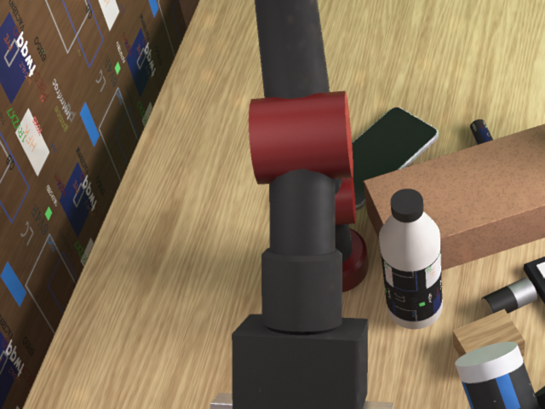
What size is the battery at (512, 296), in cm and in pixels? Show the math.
Real span ≈ 5.4 cm
Edges: (485, 310), (533, 287)
Span in pixels = √((533 - 485)² + (310 - 287)²) = 53 px
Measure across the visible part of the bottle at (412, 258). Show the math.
Real span ≈ 5.6 cm
Edges: (382, 260), (440, 257)
Span in pixels = √((440 - 382)² + (260 - 257)²) = 58 px
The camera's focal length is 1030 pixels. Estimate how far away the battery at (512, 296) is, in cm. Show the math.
Distance from the camera = focal length × real span / span in pixels = 1030 × 5.4 / 53 = 104.9 cm
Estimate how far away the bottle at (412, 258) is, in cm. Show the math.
Distance from the camera = focal length × real span / span in pixels = 1030 × 5.6 / 58 = 99.4 cm
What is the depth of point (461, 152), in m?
1.120
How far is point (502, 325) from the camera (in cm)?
101.6
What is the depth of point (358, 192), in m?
1.173
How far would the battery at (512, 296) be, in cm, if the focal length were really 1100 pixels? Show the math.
Distance from the camera = focal length × real span / span in pixels = 1100 × 5.4 / 53 = 112.1 cm
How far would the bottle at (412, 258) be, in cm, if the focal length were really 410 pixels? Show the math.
Distance from the camera = focal length × real span / span in pixels = 410 × 5.6 / 58 = 39.6 cm
